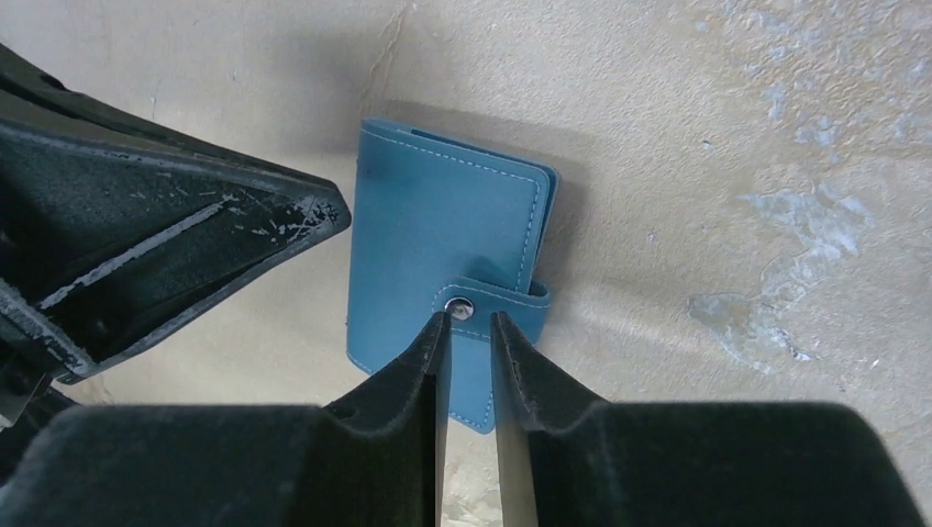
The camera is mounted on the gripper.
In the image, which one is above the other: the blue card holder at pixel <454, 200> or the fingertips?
the blue card holder at pixel <454, 200>
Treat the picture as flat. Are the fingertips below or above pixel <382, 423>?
above
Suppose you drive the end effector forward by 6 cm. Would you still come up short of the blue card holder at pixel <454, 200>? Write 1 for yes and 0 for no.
0
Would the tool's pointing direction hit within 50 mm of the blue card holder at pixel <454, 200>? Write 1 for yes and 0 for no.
1
